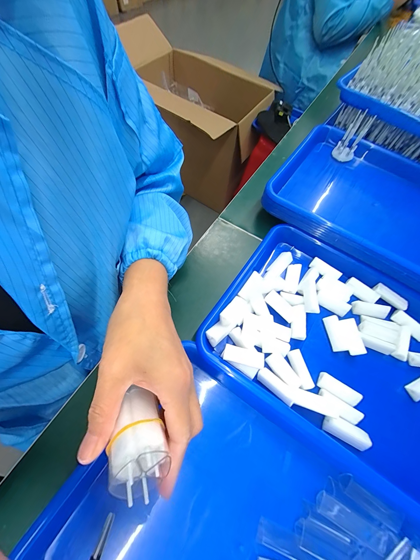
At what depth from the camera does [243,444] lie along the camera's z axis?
243 millimetres

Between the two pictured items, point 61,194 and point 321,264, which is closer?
point 61,194

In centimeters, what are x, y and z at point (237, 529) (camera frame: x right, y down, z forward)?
(2.6, 23.9, 21.1)

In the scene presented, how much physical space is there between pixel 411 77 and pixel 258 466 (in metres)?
0.637

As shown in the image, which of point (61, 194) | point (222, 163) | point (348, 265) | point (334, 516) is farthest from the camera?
point (222, 163)

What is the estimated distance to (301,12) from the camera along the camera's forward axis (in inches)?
36.38

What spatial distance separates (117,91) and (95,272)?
145 millimetres

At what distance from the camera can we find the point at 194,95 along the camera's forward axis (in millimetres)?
1221

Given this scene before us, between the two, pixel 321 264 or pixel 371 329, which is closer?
pixel 371 329

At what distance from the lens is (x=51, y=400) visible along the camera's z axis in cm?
26.9

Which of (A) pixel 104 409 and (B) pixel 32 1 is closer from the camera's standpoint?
(B) pixel 32 1

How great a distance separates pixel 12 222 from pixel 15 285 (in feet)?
0.132

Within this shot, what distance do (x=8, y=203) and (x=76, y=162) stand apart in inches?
1.92

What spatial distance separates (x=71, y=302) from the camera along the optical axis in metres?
0.186

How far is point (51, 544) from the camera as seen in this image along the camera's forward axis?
19.8 centimetres

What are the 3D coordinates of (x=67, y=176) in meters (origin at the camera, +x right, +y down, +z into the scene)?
(-0.098, -0.071, 0.153)

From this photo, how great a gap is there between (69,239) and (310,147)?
469mm

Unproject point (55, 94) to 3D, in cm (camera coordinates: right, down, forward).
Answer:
(-8.9, -10.7, 12.8)

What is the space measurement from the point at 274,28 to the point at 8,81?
1.463 metres

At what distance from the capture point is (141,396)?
18.0cm

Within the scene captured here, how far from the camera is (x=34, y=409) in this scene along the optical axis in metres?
0.323

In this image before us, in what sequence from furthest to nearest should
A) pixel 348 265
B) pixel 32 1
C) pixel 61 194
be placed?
pixel 348 265 → pixel 61 194 → pixel 32 1

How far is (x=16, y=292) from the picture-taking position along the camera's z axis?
147 millimetres
